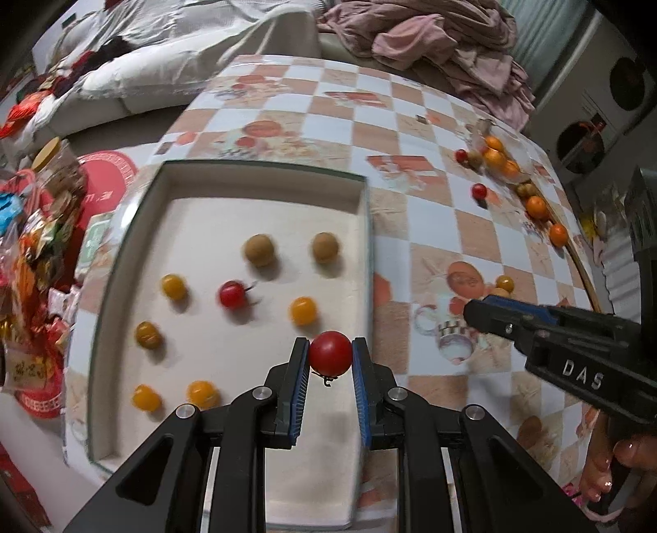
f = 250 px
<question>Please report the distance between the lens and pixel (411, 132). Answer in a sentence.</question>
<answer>Judging by eye, pixel (411, 132) is 12.6 inches from the camera.</answer>
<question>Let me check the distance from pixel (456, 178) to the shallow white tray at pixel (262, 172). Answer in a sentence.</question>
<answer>The real-world distance between pixel (456, 178) and the shallow white tray at pixel (262, 172) is approximately 9.9 inches.</answer>
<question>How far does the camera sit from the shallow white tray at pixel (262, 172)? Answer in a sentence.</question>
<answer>The depth of the shallow white tray at pixel (262, 172) is 8.6 inches.</answer>
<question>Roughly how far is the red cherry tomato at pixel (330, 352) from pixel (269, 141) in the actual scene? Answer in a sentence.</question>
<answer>From the red cherry tomato at pixel (330, 352) to pixel (269, 141) it is 10.4 inches.</answer>
